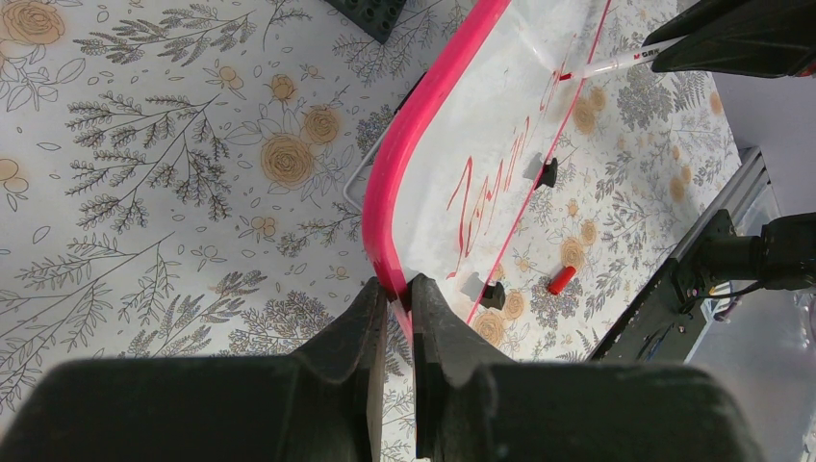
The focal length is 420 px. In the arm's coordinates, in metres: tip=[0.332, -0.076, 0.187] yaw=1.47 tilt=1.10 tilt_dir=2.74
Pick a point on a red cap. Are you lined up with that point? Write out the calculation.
Red cap: pixel (565, 276)
Where the gripper would land if lowered straight down: (285, 290)
Offset right in the picture ≈ 0.297 m
Offset up in the picture ≈ 0.017 m
Picture right, in the arm's axes = (cos(yaw), sin(yaw)) = (cos(1.47), sin(1.47)) = (0.101, 0.995)
Picture up, in the arm's axes = (-sin(yaw), cos(yaw)) = (-0.995, 0.101)
Move = offset right * picture right + offset up * picture up = 0.297 * (0.101, 0.995) + 0.017 * (-0.995, 0.101) = (0.013, 0.297) m
Goal = tip + move = (0.332, -0.076) + (0.013, 0.297) = (0.345, 0.221) m
Length of the move = sqrt(0.013^2 + 0.297^2) = 0.297 m
Lined up (within 0.02 m)? 0.297 >= 0.02, so no
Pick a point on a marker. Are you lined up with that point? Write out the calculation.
Marker: pixel (644, 55)
Where the gripper would land if lowered straight down: (285, 290)
Offset right in the picture ≈ 0.173 m
Offset up in the picture ≈ 0.147 m
Picture right, in the arm's axes = (cos(yaw), sin(yaw)) = (cos(1.47), sin(1.47)) = (0.101, 0.995)
Picture up, in the arm's axes = (-sin(yaw), cos(yaw)) = (-0.995, 0.101)
Move = offset right * picture right + offset up * picture up = 0.173 * (0.101, 0.995) + 0.147 * (-0.995, 0.101) = (-0.129, 0.187) m
Goal = tip + move = (0.332, -0.076) + (-0.129, 0.187) = (0.203, 0.111) m
Length of the move = sqrt((-0.129)^2 + 0.187^2) = 0.227 m
Lined up (within 0.02 m)? 0.227 >= 0.02, so no
